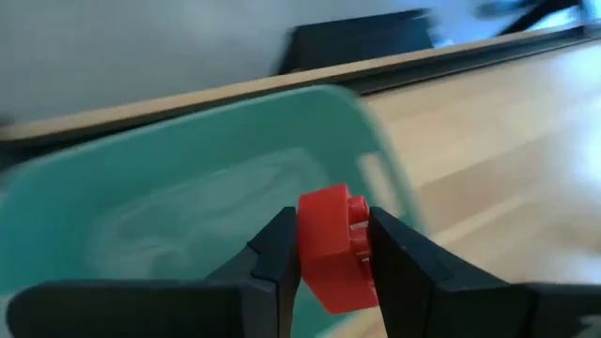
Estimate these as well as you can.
Fingertips: closer than 10 mm to the red block located at (x=334, y=248)?
Options: Yes | No
Answer:
No
